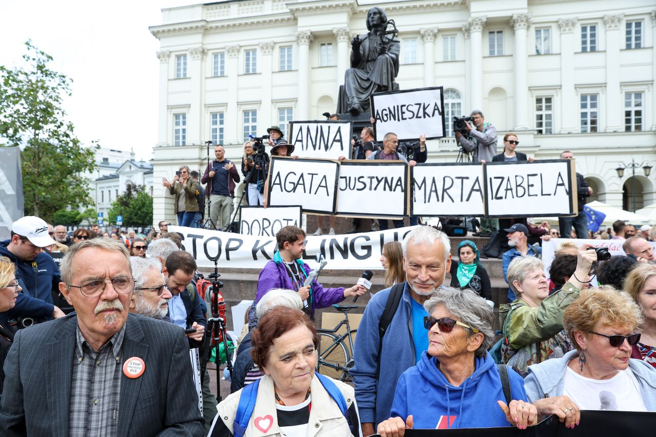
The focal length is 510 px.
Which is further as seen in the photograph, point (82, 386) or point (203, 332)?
point (203, 332)

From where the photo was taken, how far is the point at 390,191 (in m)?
7.43

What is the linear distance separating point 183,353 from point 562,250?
12.2 feet

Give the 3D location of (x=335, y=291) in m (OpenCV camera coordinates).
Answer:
(0.06, 0.64, 4.43)

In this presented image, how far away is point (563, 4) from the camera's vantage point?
3466 cm

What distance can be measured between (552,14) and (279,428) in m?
39.2

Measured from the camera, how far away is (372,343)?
8.75 ft

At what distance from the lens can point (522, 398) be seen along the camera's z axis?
2.20 metres

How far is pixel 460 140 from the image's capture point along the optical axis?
28.7ft

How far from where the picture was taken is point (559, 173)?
22.5 ft

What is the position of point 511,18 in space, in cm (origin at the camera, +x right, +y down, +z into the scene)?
(1259, -1373, 3472)

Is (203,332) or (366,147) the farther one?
(366,147)

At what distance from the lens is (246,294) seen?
6.87 meters

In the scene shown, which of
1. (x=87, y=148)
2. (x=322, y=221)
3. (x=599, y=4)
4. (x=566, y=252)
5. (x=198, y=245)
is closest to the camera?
(x=566, y=252)

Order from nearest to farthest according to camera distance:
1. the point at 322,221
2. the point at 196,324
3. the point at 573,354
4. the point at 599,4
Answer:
1. the point at 573,354
2. the point at 196,324
3. the point at 322,221
4. the point at 599,4

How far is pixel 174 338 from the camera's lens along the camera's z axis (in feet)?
7.00

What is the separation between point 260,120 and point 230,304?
1337 inches

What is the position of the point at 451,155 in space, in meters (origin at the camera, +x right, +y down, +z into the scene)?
(8.51, -4.30, 34.81)

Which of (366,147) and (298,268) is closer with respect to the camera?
(298,268)

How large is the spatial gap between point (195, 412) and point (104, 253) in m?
0.76

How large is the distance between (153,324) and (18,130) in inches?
805

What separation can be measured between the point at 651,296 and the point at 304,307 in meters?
2.41

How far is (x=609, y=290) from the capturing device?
247cm
